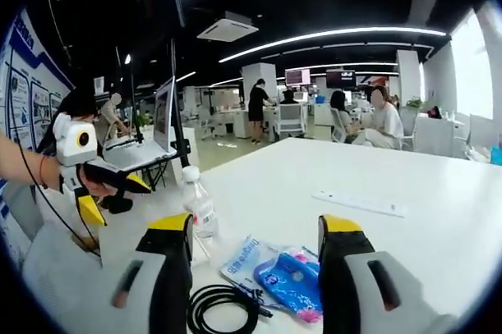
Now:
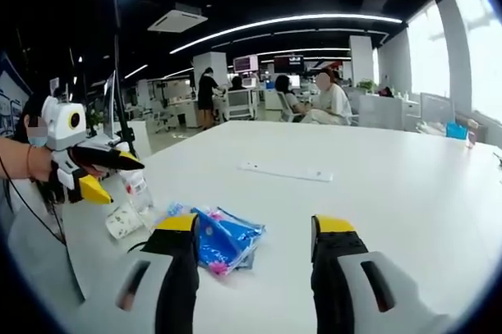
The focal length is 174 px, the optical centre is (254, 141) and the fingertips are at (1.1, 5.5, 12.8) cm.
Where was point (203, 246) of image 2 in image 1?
[288, 291]
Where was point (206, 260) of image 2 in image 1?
[294, 307]
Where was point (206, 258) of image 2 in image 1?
[293, 304]
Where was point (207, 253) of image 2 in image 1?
[294, 300]
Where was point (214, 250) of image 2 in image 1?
[302, 297]
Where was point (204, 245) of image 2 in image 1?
[289, 291]
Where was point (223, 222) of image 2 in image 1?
[312, 265]
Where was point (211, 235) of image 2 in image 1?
[300, 280]
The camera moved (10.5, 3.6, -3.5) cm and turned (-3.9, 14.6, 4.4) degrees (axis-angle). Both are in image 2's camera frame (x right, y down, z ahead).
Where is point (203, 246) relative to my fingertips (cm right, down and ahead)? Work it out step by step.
Same point in image 1: (288, 291)
Lens distortion: too large to triangulate
Depth by eye ~ 24.1 cm
Right of the camera ~ -8.5 cm
Down from the camera ~ 17.6 cm
Offset = (right, down, depth) - fingertips = (-8.5, 17.6, 24.1) - (1.1, 5.5, 12.8) = (-9.6, 12.1, 11.3) cm
Between the fingers? no
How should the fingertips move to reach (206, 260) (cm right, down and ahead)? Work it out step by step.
Same point in image 1: (294, 307)
Lens distortion: too large to triangulate
Depth by eye ~ 21.4 cm
Right of the camera ~ -7.3 cm
Down from the camera ~ 18.5 cm
Offset = (right, down, depth) - fingertips = (-7.3, 18.5, 21.4) - (1.1, 5.5, 12.8) = (-8.4, 13.0, 8.6) cm
Between the fingers? no
